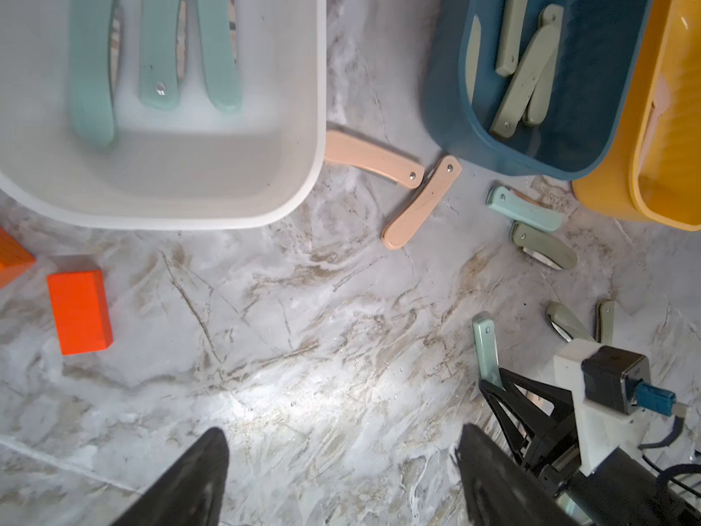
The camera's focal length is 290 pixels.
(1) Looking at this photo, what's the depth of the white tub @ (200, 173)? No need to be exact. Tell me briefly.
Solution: Estimated at 210 mm.
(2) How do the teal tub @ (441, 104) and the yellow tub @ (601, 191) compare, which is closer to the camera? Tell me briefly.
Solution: The teal tub is in front.
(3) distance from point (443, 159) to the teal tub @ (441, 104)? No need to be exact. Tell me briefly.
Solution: 50 mm
